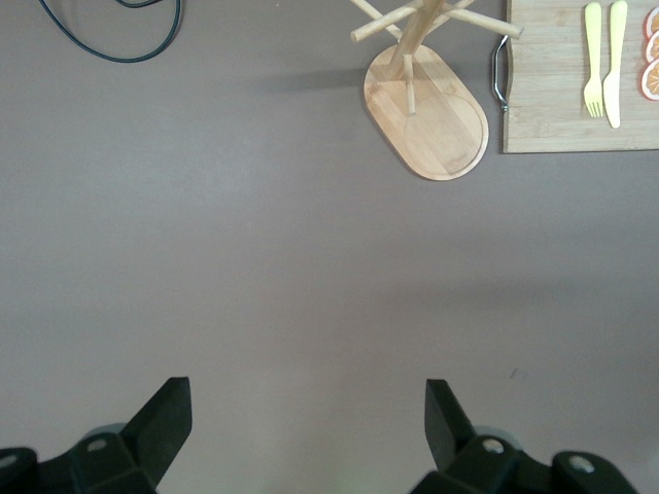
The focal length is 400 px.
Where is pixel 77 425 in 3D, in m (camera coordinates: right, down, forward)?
(-0.433, 0.295, 0.671)

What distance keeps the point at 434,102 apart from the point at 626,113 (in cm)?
28.6

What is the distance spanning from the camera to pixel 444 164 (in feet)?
1.977

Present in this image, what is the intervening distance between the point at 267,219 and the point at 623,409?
26.45 inches

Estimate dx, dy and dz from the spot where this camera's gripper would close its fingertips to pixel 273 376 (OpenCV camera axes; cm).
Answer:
(-8.8, 14.4, 49.5)

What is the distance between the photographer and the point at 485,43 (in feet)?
1.929

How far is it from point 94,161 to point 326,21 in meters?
0.412

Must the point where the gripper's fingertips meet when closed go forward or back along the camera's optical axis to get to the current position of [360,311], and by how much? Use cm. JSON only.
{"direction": "forward", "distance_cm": 48.0}

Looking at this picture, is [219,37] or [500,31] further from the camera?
[219,37]

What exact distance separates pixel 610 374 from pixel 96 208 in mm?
876

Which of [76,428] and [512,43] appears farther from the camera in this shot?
[76,428]

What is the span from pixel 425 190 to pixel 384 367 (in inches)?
11.59

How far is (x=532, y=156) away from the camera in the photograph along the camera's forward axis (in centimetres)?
61.1

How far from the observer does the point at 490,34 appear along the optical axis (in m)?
0.586

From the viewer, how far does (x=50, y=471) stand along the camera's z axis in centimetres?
10.3

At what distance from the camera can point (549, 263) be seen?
633 millimetres

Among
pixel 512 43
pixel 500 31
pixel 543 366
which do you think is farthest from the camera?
pixel 543 366

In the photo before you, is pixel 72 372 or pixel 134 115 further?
pixel 72 372

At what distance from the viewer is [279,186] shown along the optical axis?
2.024 ft

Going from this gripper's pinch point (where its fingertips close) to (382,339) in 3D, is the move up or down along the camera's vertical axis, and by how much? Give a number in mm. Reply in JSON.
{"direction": "down", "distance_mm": 81}

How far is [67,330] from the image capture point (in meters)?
0.648

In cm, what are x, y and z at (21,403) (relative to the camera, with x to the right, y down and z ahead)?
(-52.3, 25.6, 66.5)

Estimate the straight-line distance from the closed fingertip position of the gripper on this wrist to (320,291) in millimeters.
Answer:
476

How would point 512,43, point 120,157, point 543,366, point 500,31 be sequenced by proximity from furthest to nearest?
point 543,366, point 120,157, point 512,43, point 500,31

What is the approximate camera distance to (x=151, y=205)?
62.1cm

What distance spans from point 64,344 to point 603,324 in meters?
0.886

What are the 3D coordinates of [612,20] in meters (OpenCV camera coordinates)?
(0.397, -0.329, 0.564)
